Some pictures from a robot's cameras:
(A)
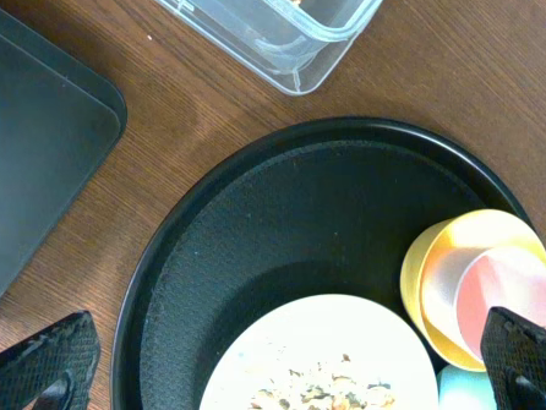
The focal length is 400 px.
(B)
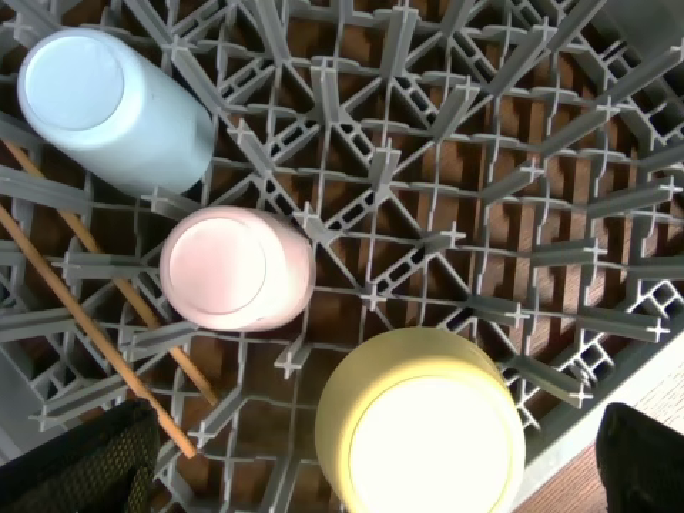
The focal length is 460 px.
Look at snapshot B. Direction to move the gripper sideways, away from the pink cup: right.
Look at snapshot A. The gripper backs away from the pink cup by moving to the left.
